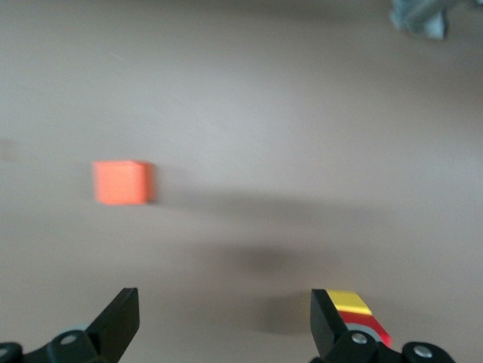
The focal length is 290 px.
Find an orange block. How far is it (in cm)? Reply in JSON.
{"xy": [123, 181], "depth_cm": 35.1}
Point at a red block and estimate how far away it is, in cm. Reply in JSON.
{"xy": [351, 318], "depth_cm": 35.7}
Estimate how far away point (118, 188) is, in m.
0.352
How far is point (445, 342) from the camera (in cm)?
42.7
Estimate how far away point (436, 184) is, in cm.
40.2
